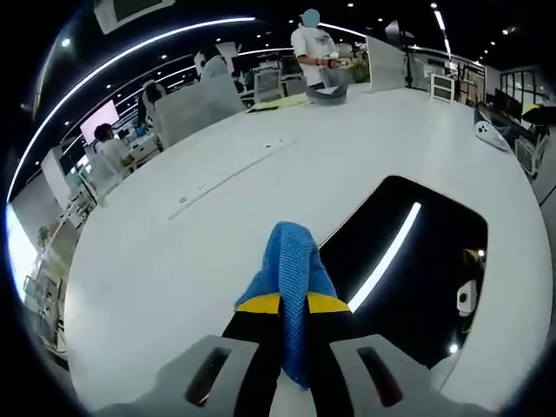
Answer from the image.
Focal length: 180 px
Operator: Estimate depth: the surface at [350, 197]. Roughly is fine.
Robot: about 21 cm
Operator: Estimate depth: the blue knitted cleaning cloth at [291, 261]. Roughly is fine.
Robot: about 12 cm
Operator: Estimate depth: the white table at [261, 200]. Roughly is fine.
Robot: about 23 cm
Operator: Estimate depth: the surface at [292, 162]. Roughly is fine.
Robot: about 29 cm
